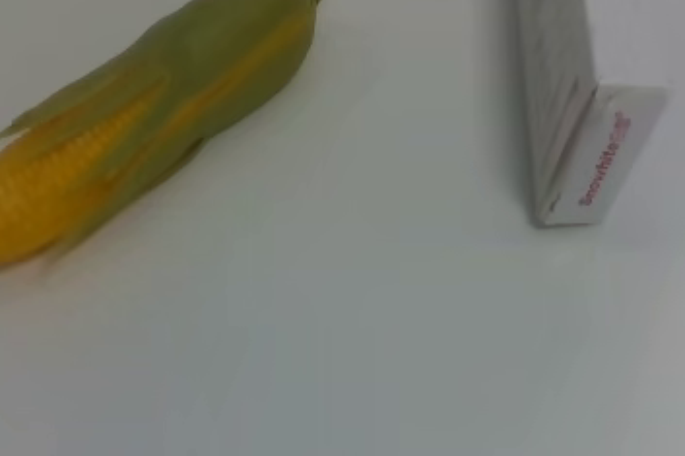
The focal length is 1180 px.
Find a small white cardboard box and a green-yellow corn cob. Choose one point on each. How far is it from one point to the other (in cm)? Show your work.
Small white cardboard box: pixel (596, 78), depth ≈ 41.3 cm
Green-yellow corn cob: pixel (130, 123), depth ≈ 45.0 cm
Gap in the image plane ≈ 17.1 cm
Depth gap = 45.0 − 41.3 = 3.7 cm
Total distance = √(gap in the image plane² + depth gap²) = √(17.1² + 3.7²) = 17.5 cm
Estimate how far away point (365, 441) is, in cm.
41.9
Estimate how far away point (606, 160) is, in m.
0.445
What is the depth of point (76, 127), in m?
0.442
